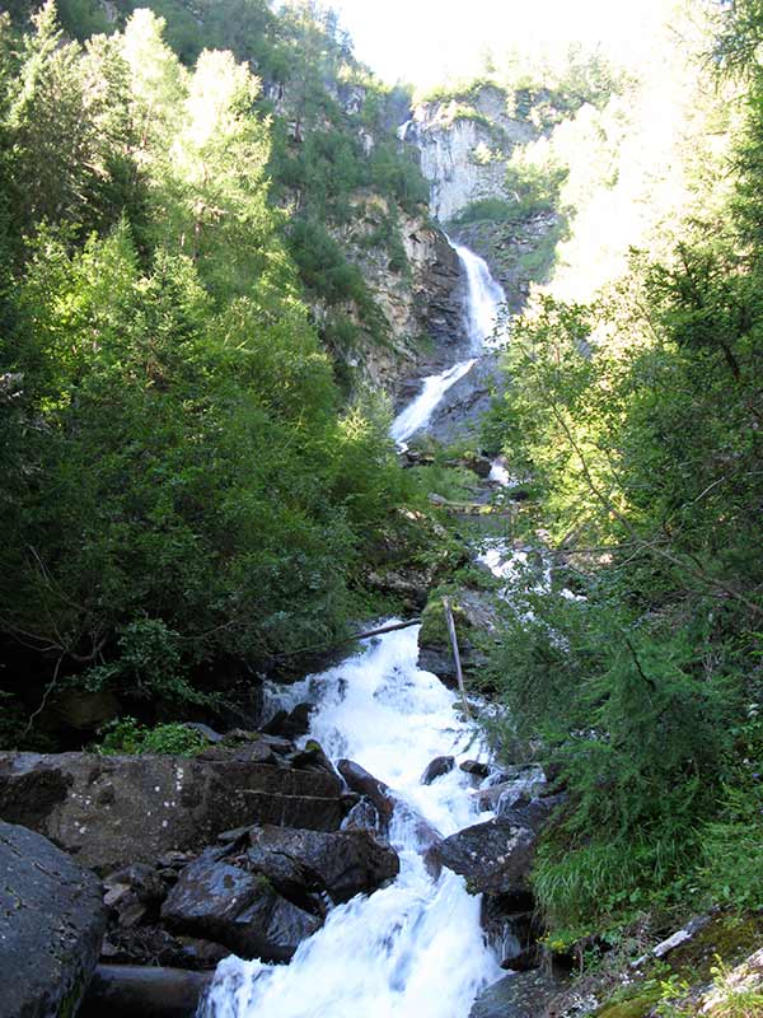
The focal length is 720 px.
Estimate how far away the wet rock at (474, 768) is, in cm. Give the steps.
Endpoints: (459, 763), (489, 773)
Real size ~ 41.0 cm
Size in the image = sqrt((489 - 459)**2 + (773 - 763)**2) = 32 px
Depth = focal length * real size / size in the image = 720 * 41.0 / 32 = 922.5 cm
